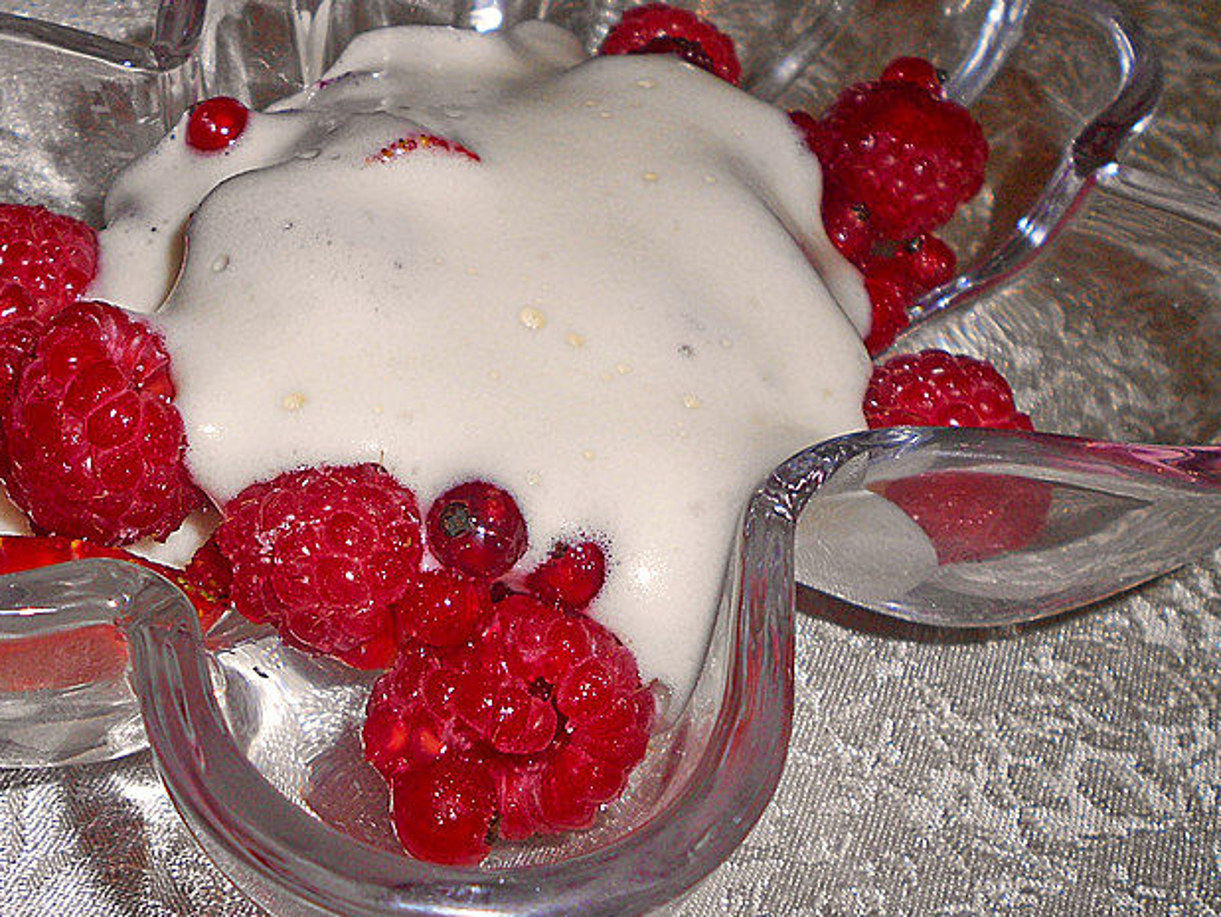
Input: Please tell me whether the fruit salad at pixel (417, 380) or the point at (352, 30) is farther from the camera. Reply in plain English.
Output: Ranking the fruit salad at pixel (417, 380) and the point at (352, 30) by depth, the farther comes out as the point at (352, 30).
Input: Depth estimate for the white cream pooling at pixel (510, 299), please. Reply in plain English.
Output: The estimated depth of the white cream pooling at pixel (510, 299) from the camera is 22.0 centimeters.
Input: How far is it from the white cream pooling at pixel (510, 299) over to the fruit salad at pixel (417, 380)? Reply in plain English.
Output: Measured point to point, the white cream pooling at pixel (510, 299) and the fruit salad at pixel (417, 380) are 1.2 centimeters apart.
Input: How far back from the lens is the raspberry at pixel (518, 714)? Reply in plain English.
Output: In camera coordinates, the raspberry at pixel (518, 714) has a depth of 19.9 centimeters.
